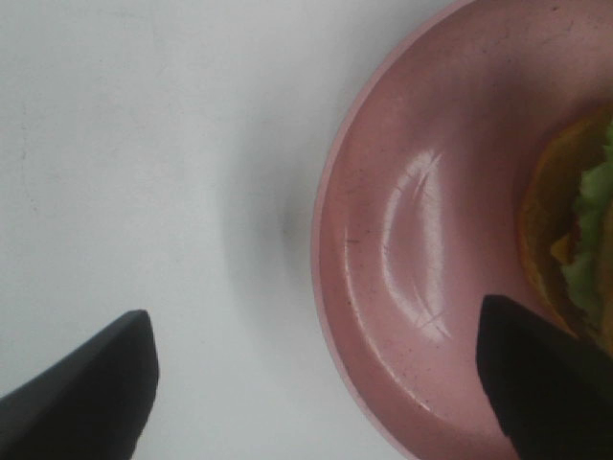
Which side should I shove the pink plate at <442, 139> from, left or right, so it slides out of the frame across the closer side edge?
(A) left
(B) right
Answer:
A
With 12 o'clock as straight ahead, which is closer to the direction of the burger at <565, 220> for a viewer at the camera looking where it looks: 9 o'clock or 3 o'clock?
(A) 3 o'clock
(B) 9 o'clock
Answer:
A
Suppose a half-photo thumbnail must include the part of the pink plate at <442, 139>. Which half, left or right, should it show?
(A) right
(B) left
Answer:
A
